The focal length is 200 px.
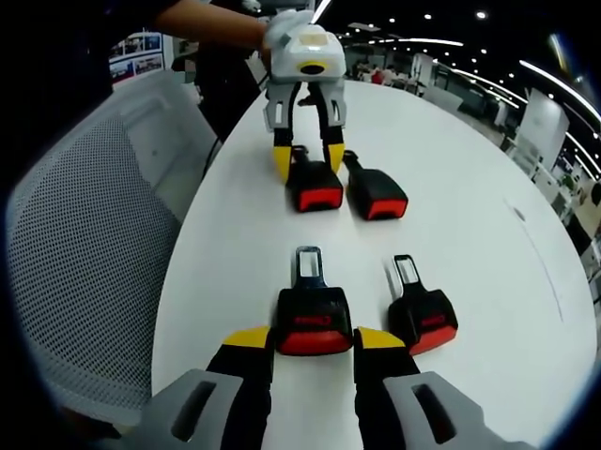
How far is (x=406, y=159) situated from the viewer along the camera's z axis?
32.4 cm

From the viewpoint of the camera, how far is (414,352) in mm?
111

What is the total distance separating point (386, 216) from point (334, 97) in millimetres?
155

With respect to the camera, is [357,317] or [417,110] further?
[417,110]

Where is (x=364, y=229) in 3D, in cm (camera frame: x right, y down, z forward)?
(6.3, -0.4, 21.1)

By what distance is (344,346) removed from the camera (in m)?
0.111

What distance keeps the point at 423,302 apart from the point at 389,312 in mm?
31

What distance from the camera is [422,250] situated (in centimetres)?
19.3

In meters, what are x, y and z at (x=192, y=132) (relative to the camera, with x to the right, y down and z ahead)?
(-0.208, -0.182, 0.284)

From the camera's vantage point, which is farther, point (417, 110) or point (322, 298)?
point (417, 110)

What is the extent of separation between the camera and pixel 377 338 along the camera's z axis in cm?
8.8

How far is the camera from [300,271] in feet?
0.553

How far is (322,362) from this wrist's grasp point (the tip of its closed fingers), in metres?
0.036

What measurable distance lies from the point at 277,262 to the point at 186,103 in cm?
33.1

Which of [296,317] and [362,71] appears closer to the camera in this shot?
[296,317]

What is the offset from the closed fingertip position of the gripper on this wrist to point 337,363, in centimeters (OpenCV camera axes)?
(1.9, 3.7, 0.1)

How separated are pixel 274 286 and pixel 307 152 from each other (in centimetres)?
23.4

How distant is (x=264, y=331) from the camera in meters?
0.098

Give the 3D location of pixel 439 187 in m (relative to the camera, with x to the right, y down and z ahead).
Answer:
(0.224, -0.077, 0.276)

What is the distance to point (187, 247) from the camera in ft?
0.617

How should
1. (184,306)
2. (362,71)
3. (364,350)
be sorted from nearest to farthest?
1. (364,350)
2. (184,306)
3. (362,71)

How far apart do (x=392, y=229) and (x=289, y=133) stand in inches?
6.37

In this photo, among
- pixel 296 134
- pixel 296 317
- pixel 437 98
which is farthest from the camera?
pixel 437 98

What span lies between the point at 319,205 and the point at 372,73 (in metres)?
5.184

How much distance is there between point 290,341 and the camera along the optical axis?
11.0 centimetres

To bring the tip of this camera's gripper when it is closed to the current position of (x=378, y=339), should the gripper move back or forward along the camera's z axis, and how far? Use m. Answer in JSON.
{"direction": "back", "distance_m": 0.039}

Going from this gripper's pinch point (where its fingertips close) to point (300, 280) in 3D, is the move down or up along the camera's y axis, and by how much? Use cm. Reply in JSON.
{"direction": "up", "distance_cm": 2.4}
